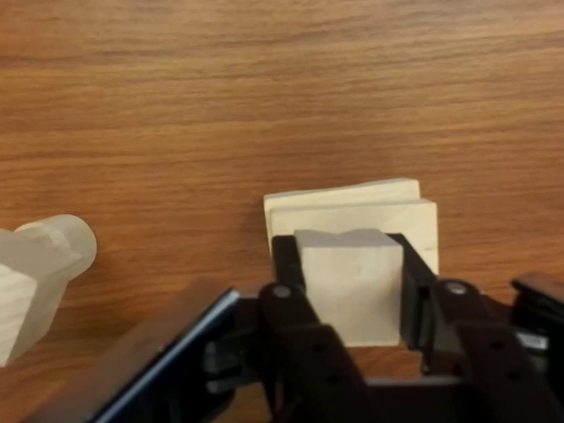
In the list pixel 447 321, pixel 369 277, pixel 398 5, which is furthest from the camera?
pixel 398 5

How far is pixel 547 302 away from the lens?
0.12 m

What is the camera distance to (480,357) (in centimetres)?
9.7

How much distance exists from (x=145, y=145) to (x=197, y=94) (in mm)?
34

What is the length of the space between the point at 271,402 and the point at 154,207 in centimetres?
14.0

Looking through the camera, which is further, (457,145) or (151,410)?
(457,145)

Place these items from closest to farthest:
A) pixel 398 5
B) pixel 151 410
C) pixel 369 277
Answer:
pixel 151 410
pixel 369 277
pixel 398 5

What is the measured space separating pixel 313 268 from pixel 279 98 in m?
0.10

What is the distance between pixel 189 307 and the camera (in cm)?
11.5

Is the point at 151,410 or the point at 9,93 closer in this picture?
the point at 151,410

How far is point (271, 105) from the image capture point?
230 millimetres

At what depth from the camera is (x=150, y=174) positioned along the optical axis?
0.766ft

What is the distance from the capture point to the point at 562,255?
0.788ft

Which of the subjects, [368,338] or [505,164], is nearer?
[368,338]

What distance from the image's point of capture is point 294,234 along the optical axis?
173mm

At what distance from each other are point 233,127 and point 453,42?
4.15 inches

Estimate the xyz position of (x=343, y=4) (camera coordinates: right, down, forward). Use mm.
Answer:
(27, -92, 224)

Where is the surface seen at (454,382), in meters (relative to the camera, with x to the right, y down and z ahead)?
(0.034, 0.034, 0.100)

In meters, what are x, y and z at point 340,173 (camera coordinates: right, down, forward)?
(0.027, -0.017, 0.234)

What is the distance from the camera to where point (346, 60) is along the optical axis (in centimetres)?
22.8

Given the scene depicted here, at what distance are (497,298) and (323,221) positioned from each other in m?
0.11

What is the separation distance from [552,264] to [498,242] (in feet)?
0.09

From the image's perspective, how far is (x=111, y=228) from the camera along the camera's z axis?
236 millimetres
